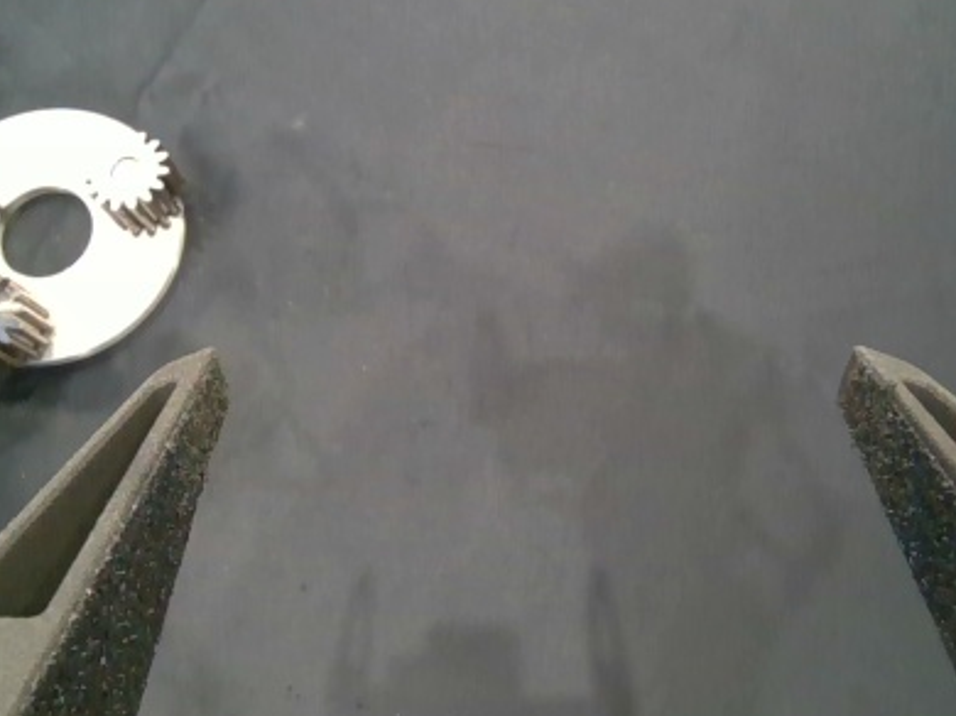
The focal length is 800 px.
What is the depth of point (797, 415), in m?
0.382
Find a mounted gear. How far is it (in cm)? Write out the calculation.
Location: (136, 190)
Opposite edges: (117, 160), (170, 217)
Size in pixels = √((170 − 117)² + (217 − 160)²) = 78 px
Physical size ≈ 3.8 cm
Depth = focal length × physical size ÷ size in pixels = 800 × 3.8 ÷ 78 = 39.0 cm
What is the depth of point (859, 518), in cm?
37.0
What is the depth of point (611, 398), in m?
0.385
